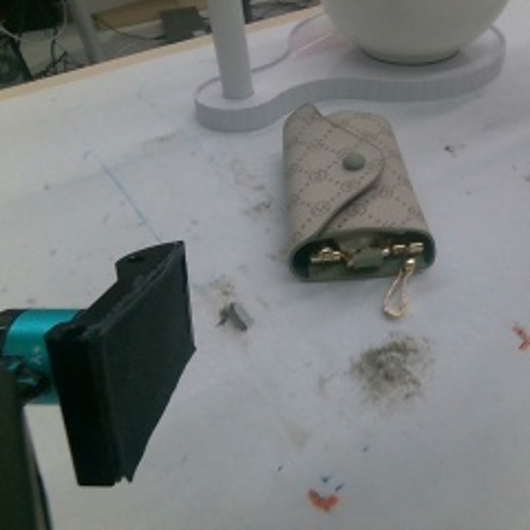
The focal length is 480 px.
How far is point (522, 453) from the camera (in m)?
0.15
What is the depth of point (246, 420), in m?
0.17
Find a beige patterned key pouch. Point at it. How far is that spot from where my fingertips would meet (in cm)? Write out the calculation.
Where the fingertips would meet: pixel (363, 296), depth ≈ 11.4 cm
Beige patterned key pouch: pixel (358, 232), depth ≈ 19.9 cm
Ahead = object depth − fingertip depth = 19.9 − 11.4 = 8.5 cm
Right of the fingertips ≈ 0.5 cm
Down from the fingertips ≈ -2.1 cm
Total distance = √(ahead² + right² + down²) = √(8.5² + 0.5² + (-2.1)²) = 8.8 cm
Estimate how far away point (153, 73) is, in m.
0.37
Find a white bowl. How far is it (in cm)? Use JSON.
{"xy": [411, 32], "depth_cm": 30.6}
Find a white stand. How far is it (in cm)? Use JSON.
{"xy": [321, 71], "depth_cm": 33.4}
